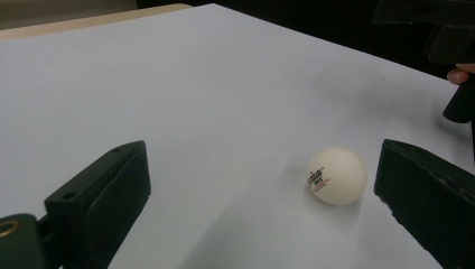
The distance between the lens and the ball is 6 inches.
